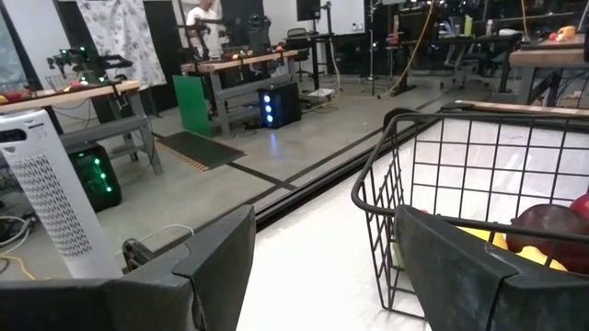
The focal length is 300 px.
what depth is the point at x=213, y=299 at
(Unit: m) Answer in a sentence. The point at x=213, y=299 appears at a camera distance of 0.068 m.
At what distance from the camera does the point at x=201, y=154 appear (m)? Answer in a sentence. Looking through the camera, the point at x=201, y=154 is about 2.892 m away.
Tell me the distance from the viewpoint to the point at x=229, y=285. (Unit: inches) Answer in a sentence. The point at x=229, y=285 appears at a camera distance of 3.0 in.
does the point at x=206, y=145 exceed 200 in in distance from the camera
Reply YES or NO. NO
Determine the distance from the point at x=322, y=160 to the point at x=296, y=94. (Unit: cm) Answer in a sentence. The direct distance between the point at x=322, y=160 and the point at x=296, y=94 works out to 129.3 cm.
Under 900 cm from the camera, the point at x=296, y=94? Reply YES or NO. YES
